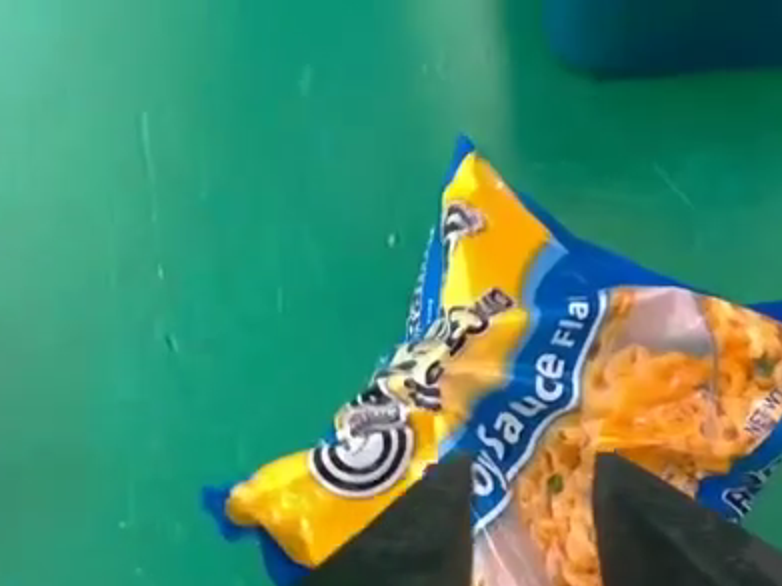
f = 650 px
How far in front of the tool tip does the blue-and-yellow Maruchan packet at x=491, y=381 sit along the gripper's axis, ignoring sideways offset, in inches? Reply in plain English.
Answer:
Along where the gripper points, the separation between its tips and the blue-and-yellow Maruchan packet at x=491, y=381 is 1.5 in.
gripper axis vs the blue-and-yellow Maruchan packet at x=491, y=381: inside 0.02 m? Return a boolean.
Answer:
True
